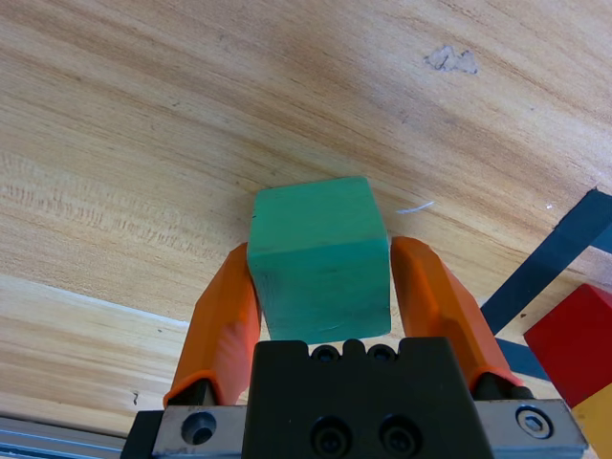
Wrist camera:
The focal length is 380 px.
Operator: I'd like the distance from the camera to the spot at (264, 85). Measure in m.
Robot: Depth: 0.118 metres.
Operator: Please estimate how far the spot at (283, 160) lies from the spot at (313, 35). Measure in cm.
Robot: Roughly 4.1 centimetres in a straight line.
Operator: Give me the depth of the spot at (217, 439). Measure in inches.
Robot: Close to 2.7 inches.
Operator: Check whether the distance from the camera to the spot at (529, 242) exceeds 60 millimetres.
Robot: yes
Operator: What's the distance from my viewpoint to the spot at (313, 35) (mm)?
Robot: Roughly 111 millimetres.
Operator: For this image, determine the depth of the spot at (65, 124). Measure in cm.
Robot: Around 12.3 centimetres.
